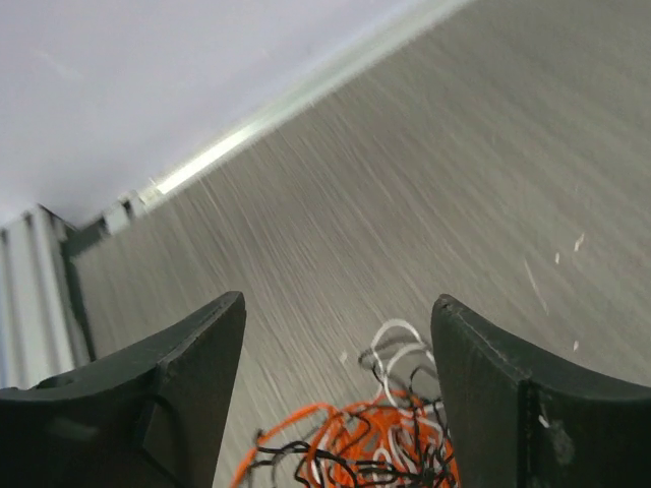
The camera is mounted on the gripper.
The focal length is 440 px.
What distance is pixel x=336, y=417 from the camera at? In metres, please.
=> 0.269
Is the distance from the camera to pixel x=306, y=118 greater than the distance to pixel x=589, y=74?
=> Yes
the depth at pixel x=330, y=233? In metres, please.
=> 0.335
